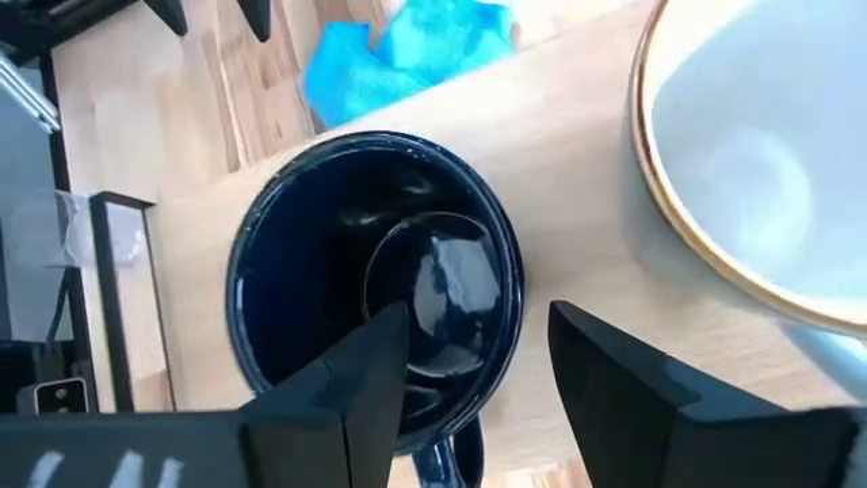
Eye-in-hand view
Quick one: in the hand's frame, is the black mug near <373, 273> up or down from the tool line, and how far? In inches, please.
down: 1.0 inches
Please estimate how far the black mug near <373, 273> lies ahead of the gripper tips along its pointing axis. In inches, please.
3.4 inches
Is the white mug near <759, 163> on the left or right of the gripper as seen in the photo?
right
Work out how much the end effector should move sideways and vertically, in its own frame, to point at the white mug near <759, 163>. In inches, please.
right: 5.2 inches / up: 0.9 inches
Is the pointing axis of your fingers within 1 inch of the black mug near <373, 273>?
no
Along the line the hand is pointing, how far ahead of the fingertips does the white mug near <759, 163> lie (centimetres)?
9.8 centimetres
